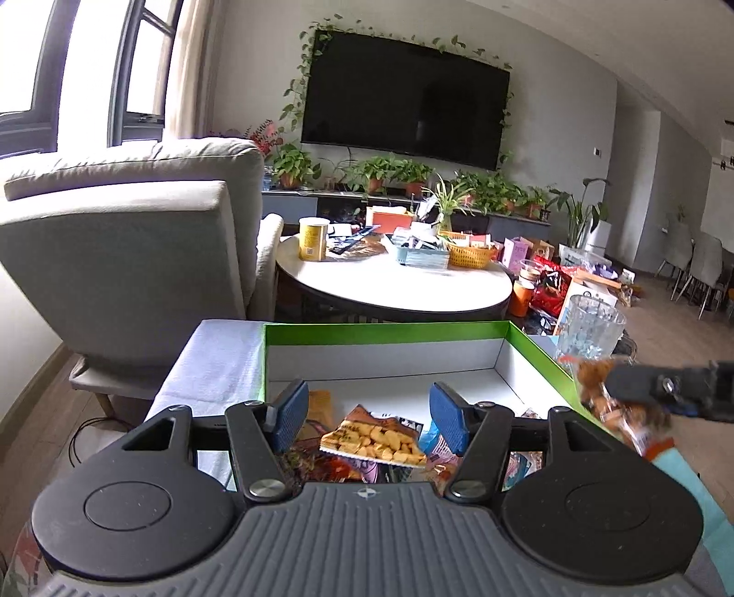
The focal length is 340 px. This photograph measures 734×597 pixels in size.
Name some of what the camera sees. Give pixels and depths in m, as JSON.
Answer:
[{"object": "green-rimmed white box", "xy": [386, 329], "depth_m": 0.341}, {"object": "round white table", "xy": [395, 287], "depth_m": 0.865}, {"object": "grey armchair", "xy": [129, 257], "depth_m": 0.467}]

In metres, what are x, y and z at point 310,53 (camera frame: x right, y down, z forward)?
(-0.404, -1.827, 1.966)

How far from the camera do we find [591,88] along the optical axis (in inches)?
91.66

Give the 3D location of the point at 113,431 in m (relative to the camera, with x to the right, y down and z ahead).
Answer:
(-0.737, 0.363, 0.755)

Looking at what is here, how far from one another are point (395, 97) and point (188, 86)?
1483mm

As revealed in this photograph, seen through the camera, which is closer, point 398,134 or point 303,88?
point 303,88

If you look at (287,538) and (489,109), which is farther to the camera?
(489,109)

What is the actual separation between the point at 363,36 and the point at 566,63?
6.345ft

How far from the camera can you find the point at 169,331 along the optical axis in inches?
25.21

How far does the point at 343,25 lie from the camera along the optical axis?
74.81 inches

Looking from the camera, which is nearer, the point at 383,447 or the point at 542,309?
the point at 383,447

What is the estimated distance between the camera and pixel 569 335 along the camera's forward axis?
14.99 inches

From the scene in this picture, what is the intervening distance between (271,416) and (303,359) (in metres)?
0.237

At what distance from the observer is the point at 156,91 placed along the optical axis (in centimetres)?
159.4

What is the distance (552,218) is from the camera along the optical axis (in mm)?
2803

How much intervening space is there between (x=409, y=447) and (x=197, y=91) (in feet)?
8.112

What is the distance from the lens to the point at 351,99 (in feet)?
7.197

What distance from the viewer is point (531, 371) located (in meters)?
0.337
